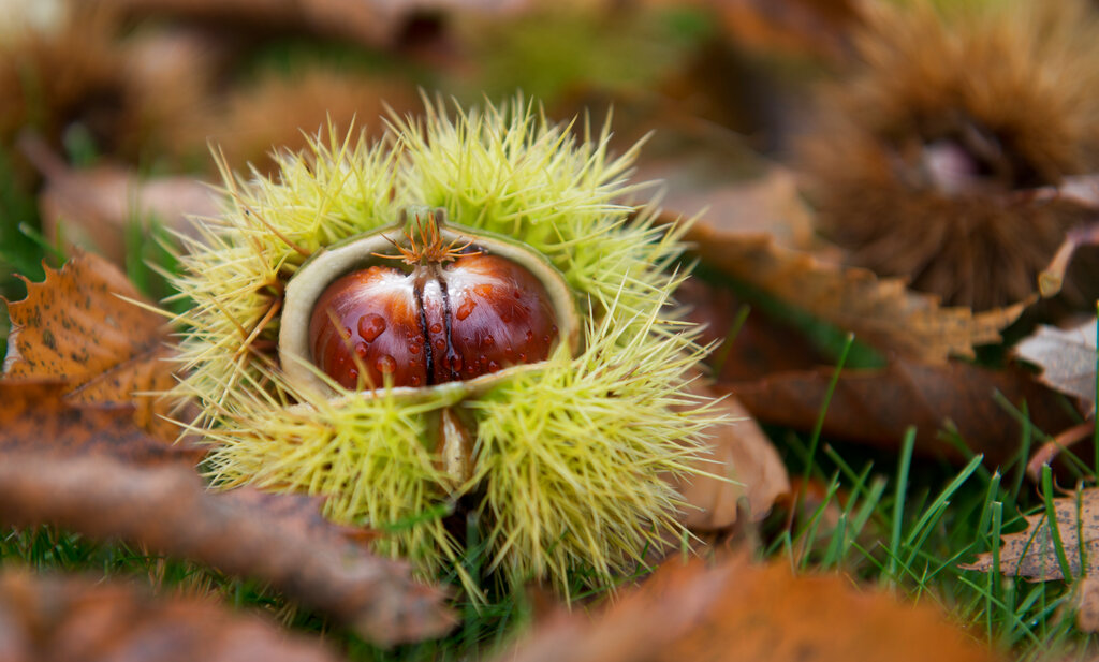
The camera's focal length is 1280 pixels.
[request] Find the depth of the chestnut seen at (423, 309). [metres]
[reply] Approximately 0.157 m
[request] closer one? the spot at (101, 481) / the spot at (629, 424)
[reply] The spot at (101, 481)
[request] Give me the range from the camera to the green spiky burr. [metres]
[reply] Approximately 0.153 m
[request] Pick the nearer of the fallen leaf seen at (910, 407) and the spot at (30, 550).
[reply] The spot at (30, 550)
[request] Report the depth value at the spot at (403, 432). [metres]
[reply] Approximately 0.147 m
